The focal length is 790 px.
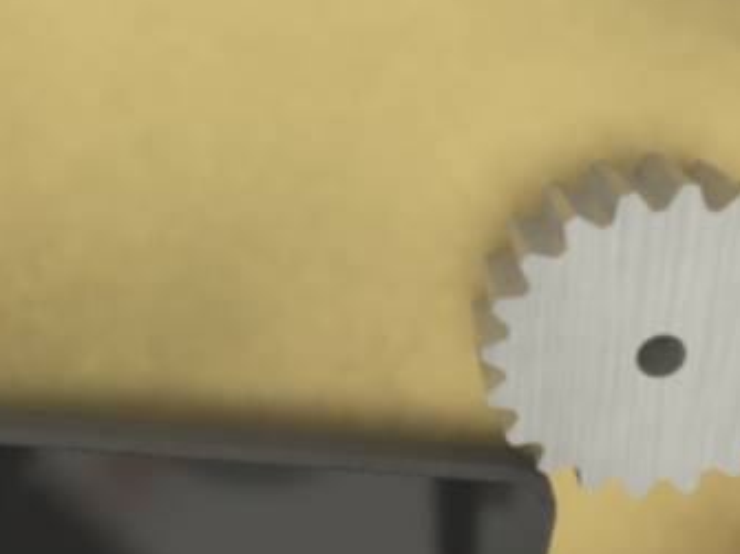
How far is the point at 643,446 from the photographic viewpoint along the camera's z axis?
0.12 meters

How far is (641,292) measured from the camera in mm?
107

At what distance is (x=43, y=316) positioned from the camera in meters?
0.13

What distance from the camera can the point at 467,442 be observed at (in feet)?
0.45

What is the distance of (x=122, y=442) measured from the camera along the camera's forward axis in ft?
0.42

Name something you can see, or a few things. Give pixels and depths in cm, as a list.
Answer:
- gear (639,290): 10.6 cm
- phone (118,539): 13.6 cm

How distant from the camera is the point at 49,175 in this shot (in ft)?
0.39

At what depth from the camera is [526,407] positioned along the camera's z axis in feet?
0.38

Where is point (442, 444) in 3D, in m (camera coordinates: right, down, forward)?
(0.012, 0.028, 0.134)

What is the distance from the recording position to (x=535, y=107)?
0.11 meters
